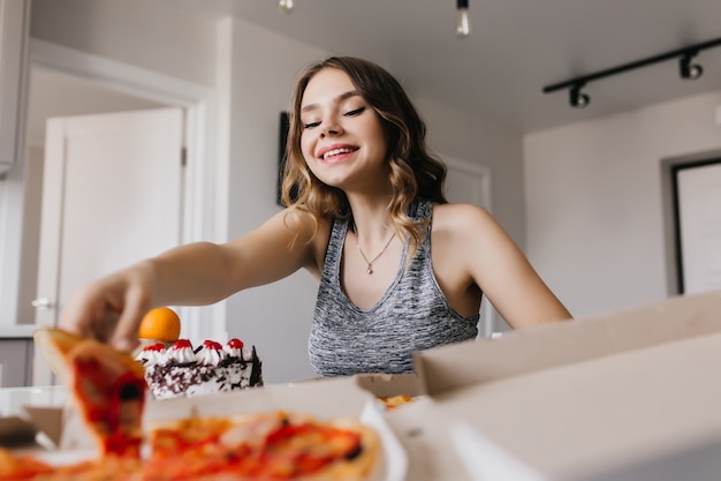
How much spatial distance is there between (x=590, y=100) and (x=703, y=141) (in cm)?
79

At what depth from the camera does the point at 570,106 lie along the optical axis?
176 inches

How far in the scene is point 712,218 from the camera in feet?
14.3

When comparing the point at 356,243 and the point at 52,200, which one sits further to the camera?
the point at 52,200

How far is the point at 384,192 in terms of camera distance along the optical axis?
1.23 meters

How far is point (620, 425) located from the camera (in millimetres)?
287

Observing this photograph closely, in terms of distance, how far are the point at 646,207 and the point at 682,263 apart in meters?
0.48

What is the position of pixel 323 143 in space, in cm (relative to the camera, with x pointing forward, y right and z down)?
(107, -6, -17)

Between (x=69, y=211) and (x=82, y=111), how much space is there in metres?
1.57

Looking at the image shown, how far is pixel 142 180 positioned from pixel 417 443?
9.93 ft

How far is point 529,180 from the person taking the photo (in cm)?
510

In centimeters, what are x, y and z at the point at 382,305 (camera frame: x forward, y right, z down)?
(110, 4, 11)

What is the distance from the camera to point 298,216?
123cm

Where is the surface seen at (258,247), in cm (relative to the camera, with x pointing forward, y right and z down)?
(109, -18, 1)

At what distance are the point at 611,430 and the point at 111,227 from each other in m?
3.16

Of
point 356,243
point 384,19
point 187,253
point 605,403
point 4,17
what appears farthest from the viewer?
point 384,19

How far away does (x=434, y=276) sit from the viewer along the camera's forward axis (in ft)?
3.67

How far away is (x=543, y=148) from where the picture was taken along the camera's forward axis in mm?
5035

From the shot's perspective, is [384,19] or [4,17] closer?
[4,17]

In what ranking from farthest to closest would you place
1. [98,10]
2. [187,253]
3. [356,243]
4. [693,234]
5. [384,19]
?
1. [693,234]
2. [384,19]
3. [98,10]
4. [356,243]
5. [187,253]

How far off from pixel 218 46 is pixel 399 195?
7.46ft

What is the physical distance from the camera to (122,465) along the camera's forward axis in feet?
1.07

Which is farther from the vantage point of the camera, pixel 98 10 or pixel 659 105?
pixel 659 105
